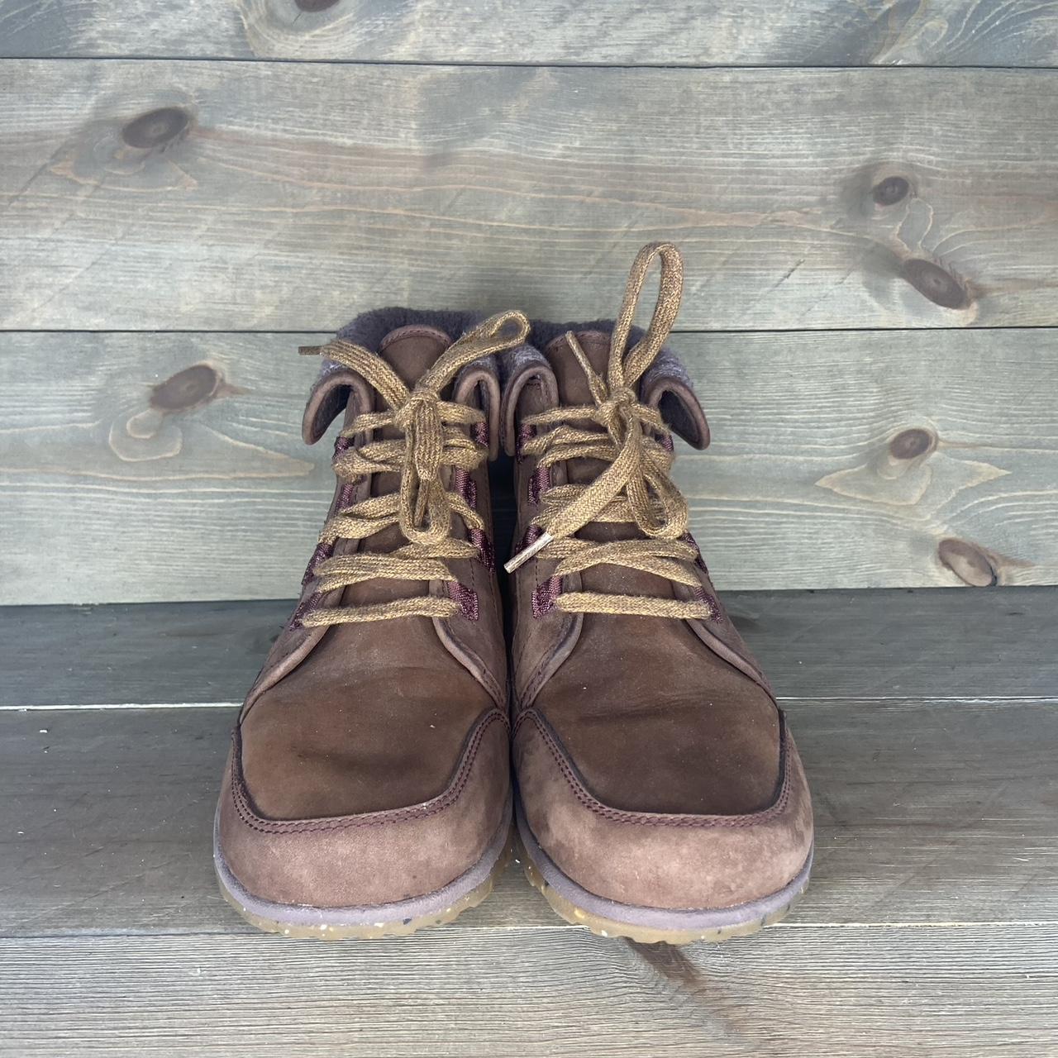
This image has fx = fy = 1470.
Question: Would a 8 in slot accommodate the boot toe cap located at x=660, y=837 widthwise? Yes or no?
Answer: Yes.

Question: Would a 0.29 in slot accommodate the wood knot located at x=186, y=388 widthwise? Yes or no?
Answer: No.

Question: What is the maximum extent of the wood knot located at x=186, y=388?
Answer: 1.4 in.

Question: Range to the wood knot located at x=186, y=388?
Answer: 26.7 in.

